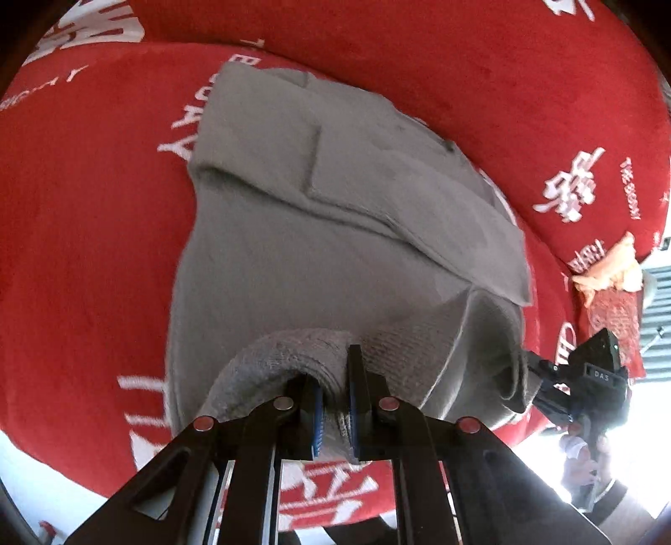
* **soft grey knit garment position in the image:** [318, 218]
